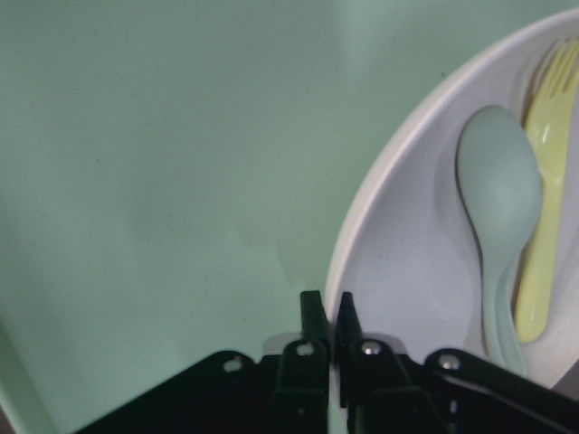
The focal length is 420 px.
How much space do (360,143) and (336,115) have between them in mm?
16

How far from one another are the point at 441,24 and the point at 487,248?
0.336 feet

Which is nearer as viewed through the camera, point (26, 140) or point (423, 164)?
point (26, 140)

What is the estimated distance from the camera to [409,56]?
0.178 metres

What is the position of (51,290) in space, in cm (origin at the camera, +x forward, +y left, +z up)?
(13.9, 8.1, -2.5)

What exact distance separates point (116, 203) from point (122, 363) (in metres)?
0.059

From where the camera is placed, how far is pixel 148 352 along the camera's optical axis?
157 millimetres

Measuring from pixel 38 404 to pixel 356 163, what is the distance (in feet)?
0.484

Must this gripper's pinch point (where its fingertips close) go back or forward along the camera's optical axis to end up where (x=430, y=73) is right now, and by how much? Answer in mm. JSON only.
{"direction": "forward", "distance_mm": 24}

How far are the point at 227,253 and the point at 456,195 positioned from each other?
10.4 centimetres

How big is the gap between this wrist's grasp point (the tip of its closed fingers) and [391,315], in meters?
0.043

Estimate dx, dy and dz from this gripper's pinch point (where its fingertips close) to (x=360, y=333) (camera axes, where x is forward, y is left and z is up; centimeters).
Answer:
(-3.5, -0.7, 0.4)

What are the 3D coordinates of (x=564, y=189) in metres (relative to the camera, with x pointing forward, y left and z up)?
(0.219, -0.139, 0.014)

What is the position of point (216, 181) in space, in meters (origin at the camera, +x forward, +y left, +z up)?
(0.155, 0.029, 0.013)

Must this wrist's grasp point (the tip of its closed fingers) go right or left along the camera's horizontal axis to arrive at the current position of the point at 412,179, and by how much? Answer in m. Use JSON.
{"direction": "right", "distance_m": 0.036}

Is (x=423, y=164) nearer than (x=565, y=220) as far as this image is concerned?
Yes

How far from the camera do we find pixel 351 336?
0.123 meters

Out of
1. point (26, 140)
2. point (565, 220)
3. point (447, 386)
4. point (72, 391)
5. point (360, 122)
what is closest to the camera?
point (447, 386)

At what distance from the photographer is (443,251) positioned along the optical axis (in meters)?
0.197

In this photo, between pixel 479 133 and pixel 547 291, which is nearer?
pixel 479 133

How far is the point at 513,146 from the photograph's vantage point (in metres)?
0.181

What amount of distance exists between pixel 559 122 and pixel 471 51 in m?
0.054

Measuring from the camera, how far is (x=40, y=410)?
5.74 inches

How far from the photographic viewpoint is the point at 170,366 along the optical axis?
162mm

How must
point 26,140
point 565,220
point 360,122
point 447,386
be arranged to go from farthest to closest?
point 565,220
point 360,122
point 26,140
point 447,386

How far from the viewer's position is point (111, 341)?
0.151 metres

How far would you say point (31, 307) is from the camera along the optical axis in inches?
5.42
